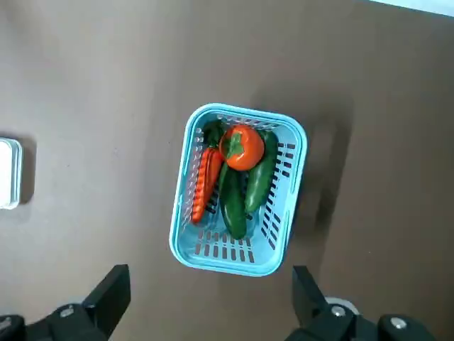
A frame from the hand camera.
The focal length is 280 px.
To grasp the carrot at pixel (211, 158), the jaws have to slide left.
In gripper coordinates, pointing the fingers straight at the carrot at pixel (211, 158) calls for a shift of 2.5 cm left and 3.5 cm up.
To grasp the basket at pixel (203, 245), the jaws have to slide left.
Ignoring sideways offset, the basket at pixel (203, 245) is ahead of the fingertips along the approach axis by 36.0 cm.
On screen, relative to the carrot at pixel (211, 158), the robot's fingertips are lower.
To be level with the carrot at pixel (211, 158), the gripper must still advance 40.4 cm.
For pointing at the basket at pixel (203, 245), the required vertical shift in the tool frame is down.
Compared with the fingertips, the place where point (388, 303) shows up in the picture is lower.
